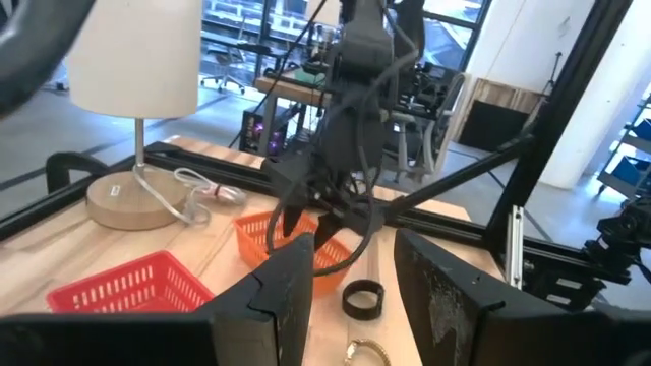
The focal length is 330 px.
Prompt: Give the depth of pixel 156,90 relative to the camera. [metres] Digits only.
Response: 0.422

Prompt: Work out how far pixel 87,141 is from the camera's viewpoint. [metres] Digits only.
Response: 2.624

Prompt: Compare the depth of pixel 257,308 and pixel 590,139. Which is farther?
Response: pixel 590,139

